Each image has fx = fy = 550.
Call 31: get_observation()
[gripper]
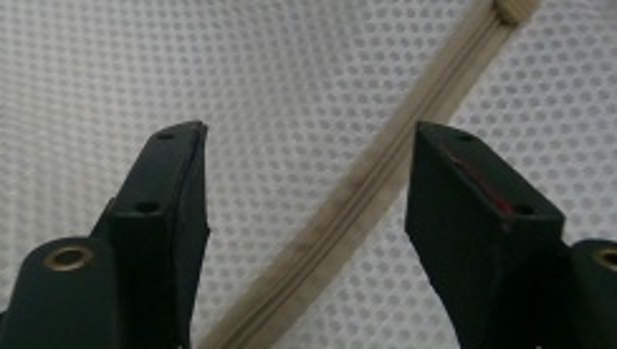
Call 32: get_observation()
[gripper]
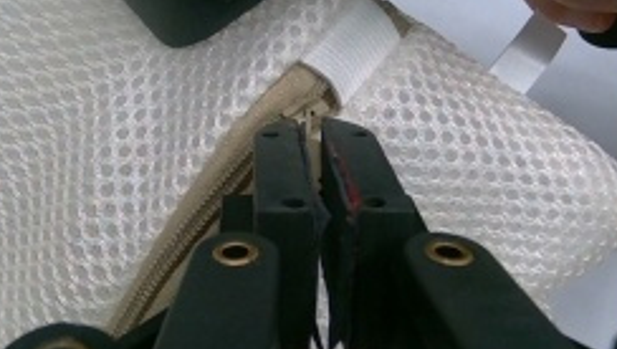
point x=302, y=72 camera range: 0.13 m
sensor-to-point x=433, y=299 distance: 0.06 m
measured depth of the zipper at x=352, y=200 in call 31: 0.15 m
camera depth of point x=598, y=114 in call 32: 0.24 m
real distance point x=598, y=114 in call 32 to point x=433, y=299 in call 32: 0.21 m
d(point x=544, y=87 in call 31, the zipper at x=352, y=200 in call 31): 0.06 m
